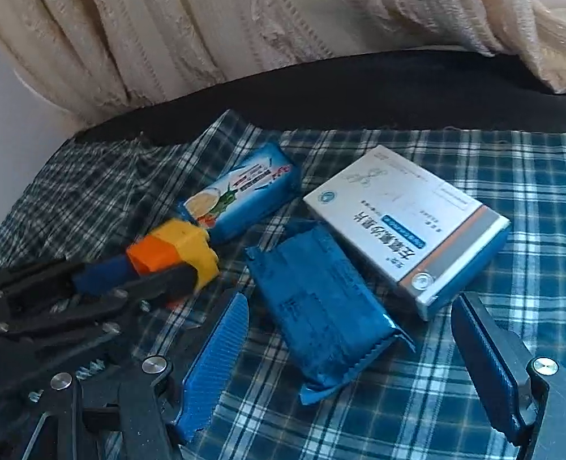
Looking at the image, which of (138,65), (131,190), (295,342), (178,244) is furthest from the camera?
(138,65)

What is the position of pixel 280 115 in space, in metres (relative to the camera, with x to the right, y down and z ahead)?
(-0.005, -0.110, 0.326)

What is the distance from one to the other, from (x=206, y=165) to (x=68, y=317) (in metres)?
0.196

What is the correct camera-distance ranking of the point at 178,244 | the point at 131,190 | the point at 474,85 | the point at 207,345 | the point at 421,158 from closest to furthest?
the point at 207,345, the point at 178,244, the point at 421,158, the point at 474,85, the point at 131,190

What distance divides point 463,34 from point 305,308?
230 mm

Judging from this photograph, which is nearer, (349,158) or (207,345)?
(207,345)

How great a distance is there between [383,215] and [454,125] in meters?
0.114

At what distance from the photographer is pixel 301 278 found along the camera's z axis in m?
0.171

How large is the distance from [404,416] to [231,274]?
13.4 centimetres

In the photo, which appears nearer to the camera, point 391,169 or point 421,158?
point 391,169

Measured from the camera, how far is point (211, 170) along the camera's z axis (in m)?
0.298

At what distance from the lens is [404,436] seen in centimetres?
12.2

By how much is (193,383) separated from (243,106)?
0.338 metres

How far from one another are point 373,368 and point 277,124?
239 mm

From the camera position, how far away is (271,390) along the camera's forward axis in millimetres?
161

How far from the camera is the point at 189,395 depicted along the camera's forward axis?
0.075 m

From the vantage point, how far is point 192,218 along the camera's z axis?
23.9 cm

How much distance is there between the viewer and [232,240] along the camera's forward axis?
0.239 metres

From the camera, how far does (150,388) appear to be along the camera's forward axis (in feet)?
0.238

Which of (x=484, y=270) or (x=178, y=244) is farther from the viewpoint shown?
(x=178, y=244)

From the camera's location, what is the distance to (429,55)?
291 millimetres

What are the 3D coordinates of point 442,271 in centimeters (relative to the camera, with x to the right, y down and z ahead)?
(7.0, 2.0, 14.3)

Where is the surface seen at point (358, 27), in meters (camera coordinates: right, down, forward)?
(0.068, -0.200, 0.297)
